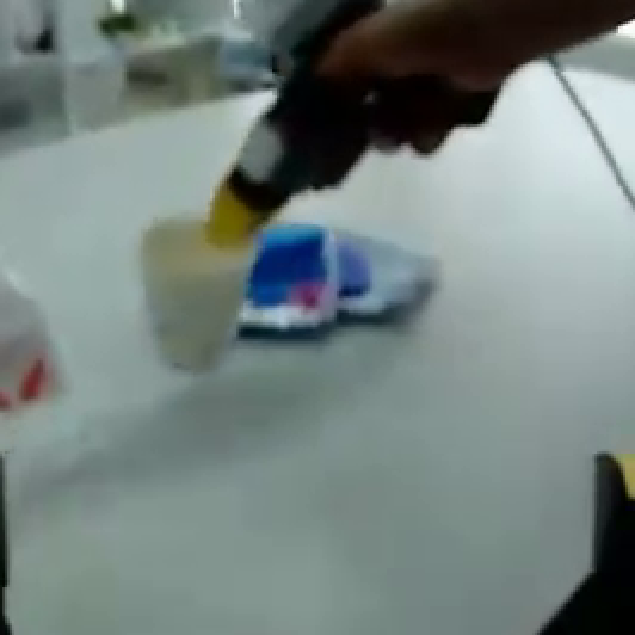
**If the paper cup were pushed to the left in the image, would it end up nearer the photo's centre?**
no

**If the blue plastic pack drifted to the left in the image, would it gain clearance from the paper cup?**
no

